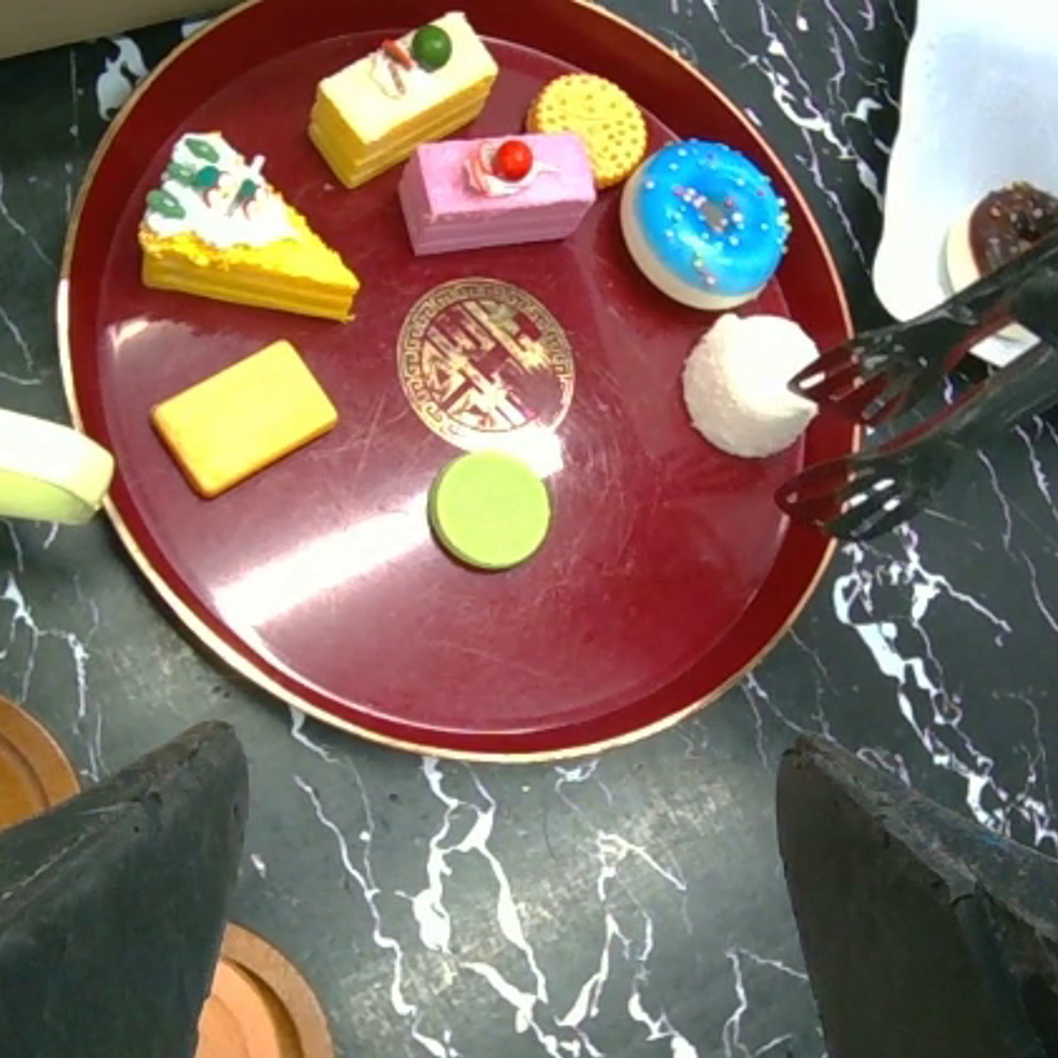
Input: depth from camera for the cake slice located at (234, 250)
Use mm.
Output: about 358 mm
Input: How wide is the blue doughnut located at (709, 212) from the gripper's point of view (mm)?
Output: about 66 mm
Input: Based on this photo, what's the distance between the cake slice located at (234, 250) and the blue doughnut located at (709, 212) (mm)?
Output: about 184 mm
